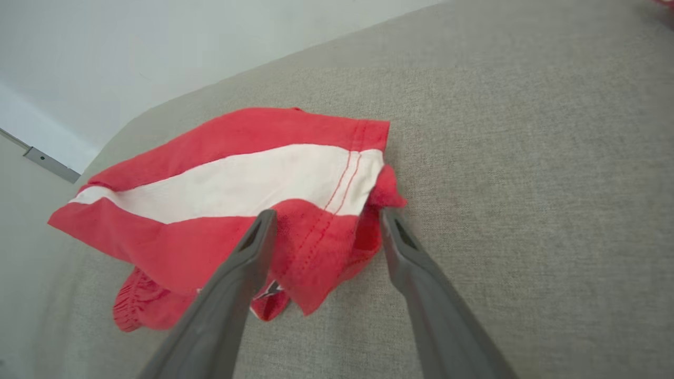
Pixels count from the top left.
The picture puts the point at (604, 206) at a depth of 119 millimetres.
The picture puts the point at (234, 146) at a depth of 170 millimetres.
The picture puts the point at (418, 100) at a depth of 201 millimetres.
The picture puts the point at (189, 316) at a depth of 63 millimetres.
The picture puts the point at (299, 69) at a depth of 316 millimetres.
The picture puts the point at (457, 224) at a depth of 143 millimetres.
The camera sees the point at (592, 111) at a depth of 144 millimetres.
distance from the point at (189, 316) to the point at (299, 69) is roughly 323 millimetres
